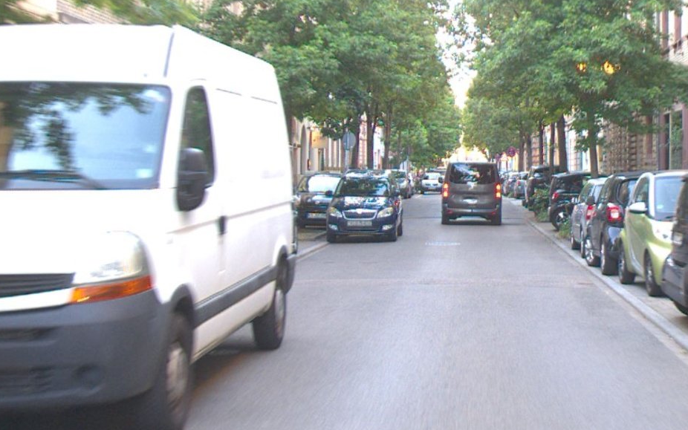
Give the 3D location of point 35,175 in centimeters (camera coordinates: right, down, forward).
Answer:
(-173, -22, 707)

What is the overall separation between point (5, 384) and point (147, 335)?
0.73 m

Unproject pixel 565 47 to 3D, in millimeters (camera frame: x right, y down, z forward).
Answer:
(4943, -3571, 26427)

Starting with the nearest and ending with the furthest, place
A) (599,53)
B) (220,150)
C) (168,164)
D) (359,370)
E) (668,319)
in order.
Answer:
1. (168,164)
2. (220,150)
3. (359,370)
4. (668,319)
5. (599,53)

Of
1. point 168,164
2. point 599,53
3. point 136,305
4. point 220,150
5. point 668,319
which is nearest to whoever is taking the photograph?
point 136,305

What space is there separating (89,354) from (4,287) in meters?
0.59

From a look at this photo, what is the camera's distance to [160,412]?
22.8ft

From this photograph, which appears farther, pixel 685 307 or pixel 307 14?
pixel 307 14

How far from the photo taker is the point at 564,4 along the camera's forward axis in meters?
26.9

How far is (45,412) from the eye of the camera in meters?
6.55

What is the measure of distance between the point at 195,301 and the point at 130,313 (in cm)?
89

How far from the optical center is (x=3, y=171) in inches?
283

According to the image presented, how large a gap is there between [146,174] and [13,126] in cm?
164

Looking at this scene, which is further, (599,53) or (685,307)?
(599,53)

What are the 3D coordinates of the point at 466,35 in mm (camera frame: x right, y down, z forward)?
(3818, -5344, 37165)

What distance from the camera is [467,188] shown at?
36.1m

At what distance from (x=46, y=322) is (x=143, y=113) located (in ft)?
7.77

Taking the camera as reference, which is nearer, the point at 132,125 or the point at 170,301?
the point at 170,301

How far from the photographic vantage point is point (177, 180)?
722cm

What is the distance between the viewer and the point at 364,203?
2770 centimetres

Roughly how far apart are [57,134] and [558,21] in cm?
2047

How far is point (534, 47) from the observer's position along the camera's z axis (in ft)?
88.1

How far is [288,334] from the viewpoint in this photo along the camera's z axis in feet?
36.1
